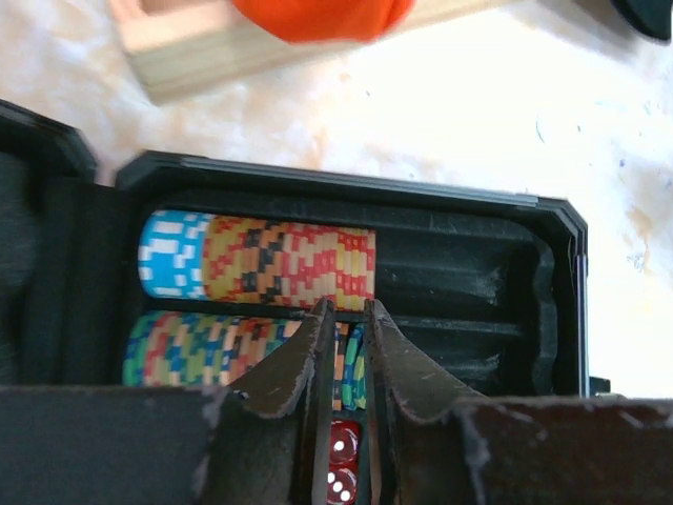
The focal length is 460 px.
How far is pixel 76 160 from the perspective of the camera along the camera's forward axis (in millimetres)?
179

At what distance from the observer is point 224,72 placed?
0.240 metres

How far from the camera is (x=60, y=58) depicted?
0.811ft

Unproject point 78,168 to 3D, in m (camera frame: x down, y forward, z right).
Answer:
(-0.033, 0.180, -0.101)

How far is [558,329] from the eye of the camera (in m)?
0.213

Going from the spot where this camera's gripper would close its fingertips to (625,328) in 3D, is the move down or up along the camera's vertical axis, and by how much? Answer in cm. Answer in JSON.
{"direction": "down", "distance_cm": 2.6}

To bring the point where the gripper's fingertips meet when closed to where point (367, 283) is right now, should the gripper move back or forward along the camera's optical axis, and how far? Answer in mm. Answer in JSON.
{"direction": "forward", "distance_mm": 53}

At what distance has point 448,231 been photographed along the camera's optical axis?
8.65 inches

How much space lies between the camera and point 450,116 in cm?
27.0

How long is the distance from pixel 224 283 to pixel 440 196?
0.339 feet

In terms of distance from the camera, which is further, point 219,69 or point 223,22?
point 219,69

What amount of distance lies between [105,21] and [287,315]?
194 mm

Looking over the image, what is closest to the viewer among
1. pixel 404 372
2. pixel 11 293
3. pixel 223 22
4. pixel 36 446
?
pixel 36 446

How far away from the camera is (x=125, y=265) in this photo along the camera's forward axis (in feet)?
0.625

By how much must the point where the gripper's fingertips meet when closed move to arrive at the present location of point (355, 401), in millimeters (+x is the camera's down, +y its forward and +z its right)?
(46, 51, 4)

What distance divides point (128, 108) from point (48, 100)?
41mm

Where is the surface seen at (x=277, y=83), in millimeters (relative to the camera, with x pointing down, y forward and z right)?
(-96, 260, -34)

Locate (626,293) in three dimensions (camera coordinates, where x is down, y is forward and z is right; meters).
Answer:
(0.024, 0.266, 0.174)

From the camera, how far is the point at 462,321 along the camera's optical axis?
0.223 metres

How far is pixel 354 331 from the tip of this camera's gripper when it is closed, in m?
0.057

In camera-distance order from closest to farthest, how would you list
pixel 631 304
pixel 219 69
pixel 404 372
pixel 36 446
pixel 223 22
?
1. pixel 36 446
2. pixel 404 372
3. pixel 223 22
4. pixel 219 69
5. pixel 631 304

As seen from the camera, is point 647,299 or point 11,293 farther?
point 647,299

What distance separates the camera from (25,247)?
17.6 centimetres

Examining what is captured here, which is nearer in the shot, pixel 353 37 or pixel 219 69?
pixel 353 37

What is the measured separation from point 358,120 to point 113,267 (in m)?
0.153

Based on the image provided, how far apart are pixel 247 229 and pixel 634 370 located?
0.774 ft

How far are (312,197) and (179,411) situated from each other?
18.4 centimetres
